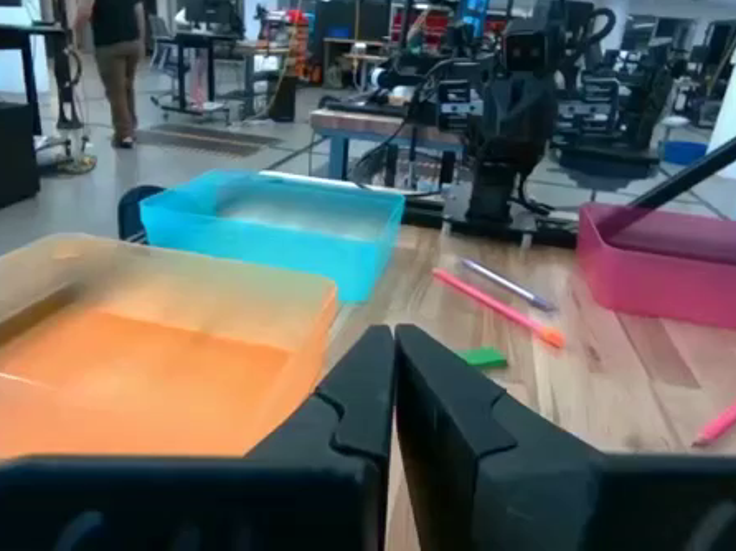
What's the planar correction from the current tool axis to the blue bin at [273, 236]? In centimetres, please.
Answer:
Left by 8.8 cm; down by 10.2 cm.
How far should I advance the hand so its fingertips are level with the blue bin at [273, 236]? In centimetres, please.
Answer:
40.0 cm.
